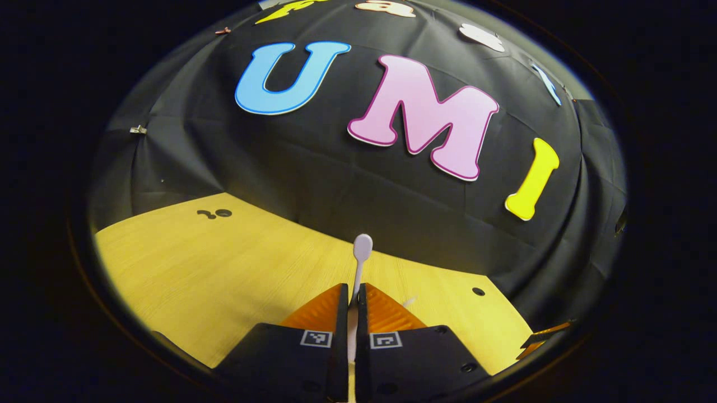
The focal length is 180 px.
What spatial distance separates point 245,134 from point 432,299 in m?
0.71

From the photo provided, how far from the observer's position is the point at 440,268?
525 mm

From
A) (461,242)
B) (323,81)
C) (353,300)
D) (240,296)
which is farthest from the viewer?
(461,242)

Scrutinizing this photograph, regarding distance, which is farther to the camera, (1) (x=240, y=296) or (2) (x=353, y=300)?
(1) (x=240, y=296)

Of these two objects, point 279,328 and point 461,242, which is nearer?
point 279,328

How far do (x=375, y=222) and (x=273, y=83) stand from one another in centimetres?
53.6

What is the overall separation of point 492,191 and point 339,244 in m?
0.47

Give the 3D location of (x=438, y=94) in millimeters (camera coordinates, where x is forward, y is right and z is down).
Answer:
(323, 198, -308)

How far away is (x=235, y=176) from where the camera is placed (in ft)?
1.56

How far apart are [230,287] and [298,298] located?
0.402 feet

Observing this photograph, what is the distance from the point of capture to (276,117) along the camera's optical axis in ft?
1.26

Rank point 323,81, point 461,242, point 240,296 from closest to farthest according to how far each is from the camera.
point 240,296 → point 323,81 → point 461,242

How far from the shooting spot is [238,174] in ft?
1.55

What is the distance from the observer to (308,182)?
458 mm

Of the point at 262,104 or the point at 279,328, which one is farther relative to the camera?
the point at 262,104

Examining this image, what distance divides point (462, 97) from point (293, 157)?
482 mm

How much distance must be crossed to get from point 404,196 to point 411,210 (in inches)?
1.85

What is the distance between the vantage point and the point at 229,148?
0.43 meters

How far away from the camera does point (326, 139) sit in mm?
402

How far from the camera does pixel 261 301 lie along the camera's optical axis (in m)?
0.22

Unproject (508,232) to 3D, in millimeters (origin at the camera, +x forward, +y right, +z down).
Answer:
(437, 508, 98)

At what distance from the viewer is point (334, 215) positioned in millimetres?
494

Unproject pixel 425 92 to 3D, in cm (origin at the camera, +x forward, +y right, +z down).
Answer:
(32.6, 16.3, -31.0)
